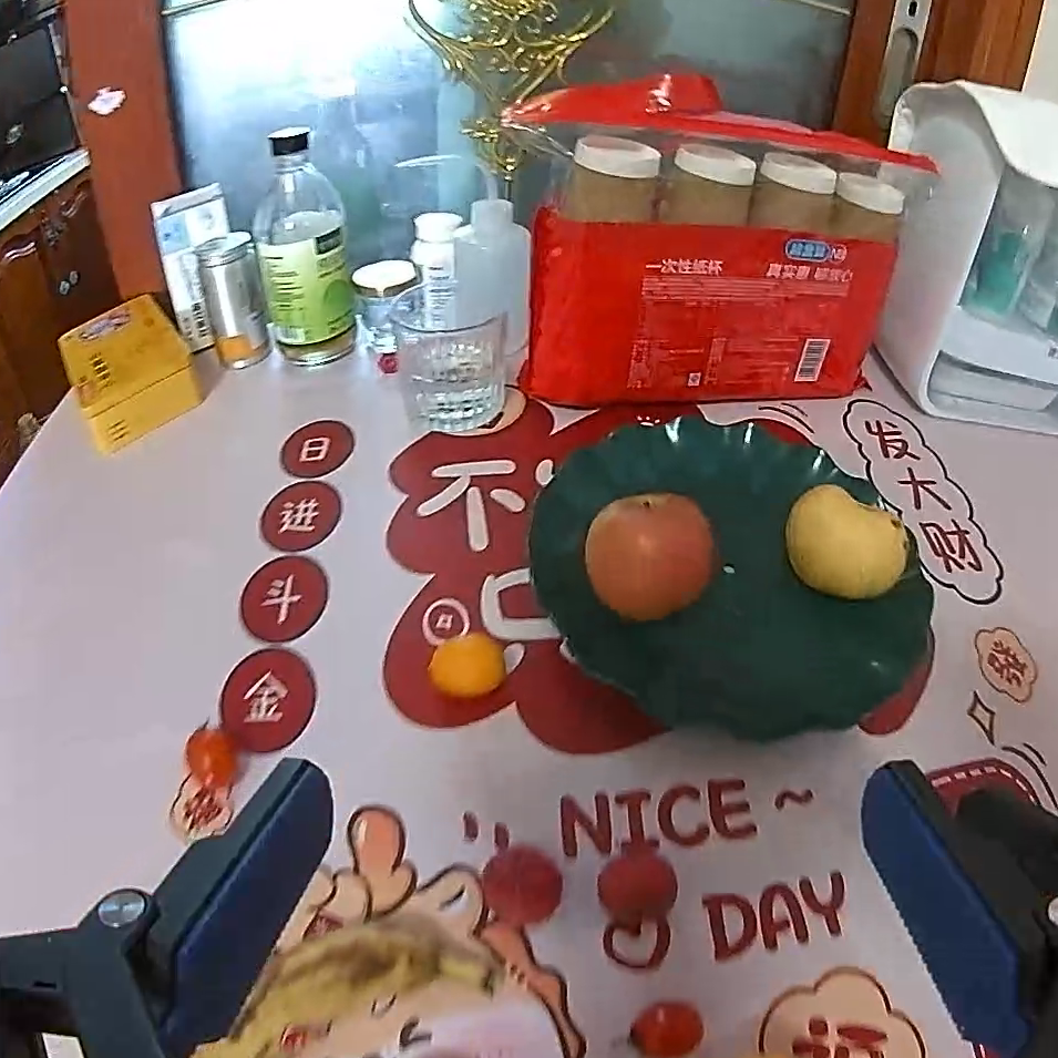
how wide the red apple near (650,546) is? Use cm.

6.6

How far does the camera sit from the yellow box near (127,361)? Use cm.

43.6

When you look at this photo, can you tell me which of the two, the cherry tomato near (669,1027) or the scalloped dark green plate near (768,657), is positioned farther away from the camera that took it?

scalloped dark green plate

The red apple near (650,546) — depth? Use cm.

33.7

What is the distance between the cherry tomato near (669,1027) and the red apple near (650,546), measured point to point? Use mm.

222

